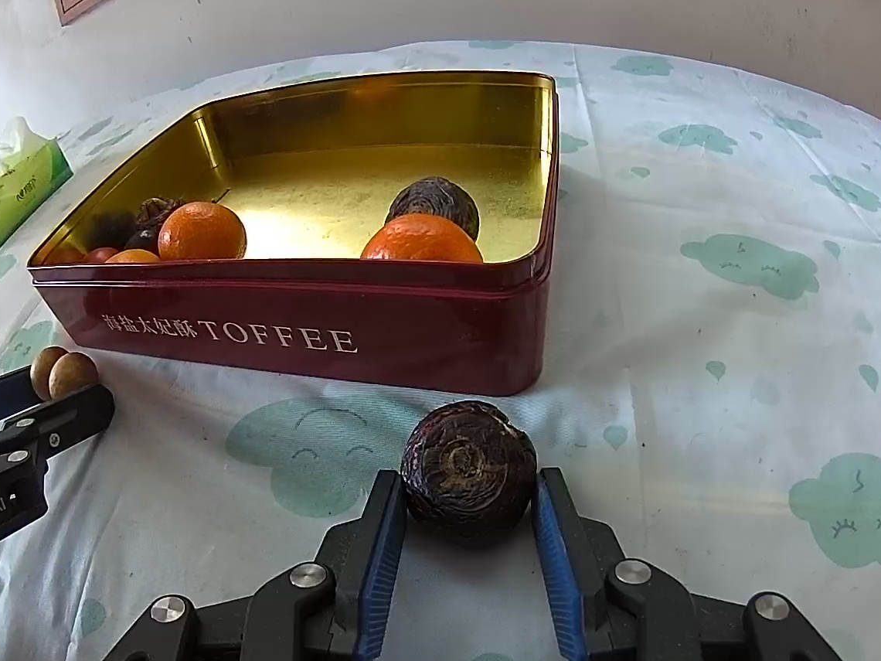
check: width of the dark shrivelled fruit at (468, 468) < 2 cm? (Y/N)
N.
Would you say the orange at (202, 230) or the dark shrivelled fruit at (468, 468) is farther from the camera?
The orange.
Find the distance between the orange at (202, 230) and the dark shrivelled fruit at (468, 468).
15.1 cm.
